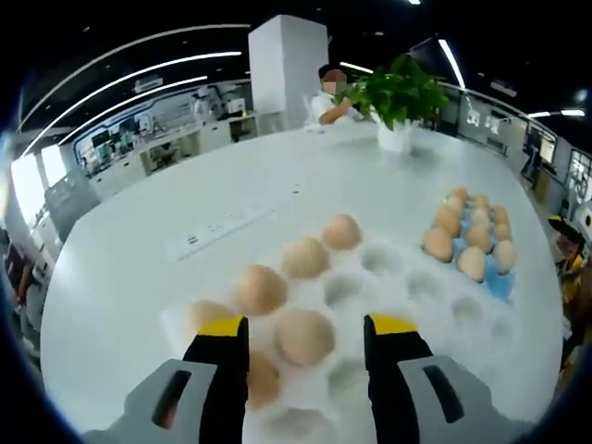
Which one's further back, the spot at pixel (x=326, y=256) or the spot at pixel (x=340, y=207)?
Options: the spot at pixel (x=340, y=207) | the spot at pixel (x=326, y=256)
the spot at pixel (x=340, y=207)
How far is the spot at pixel (x=328, y=167) from the spot at pixel (x=340, y=207)?
Options: 0.073 meters | 0.046 meters | 0.117 meters | 0.188 meters
0.188 meters
Find the difference in distance from the camera, the spot at pixel (x=258, y=115) versus the spot at pixel (x=392, y=333).
Options: 2.392 meters | 1.288 meters | 4.442 meters
2.392 meters
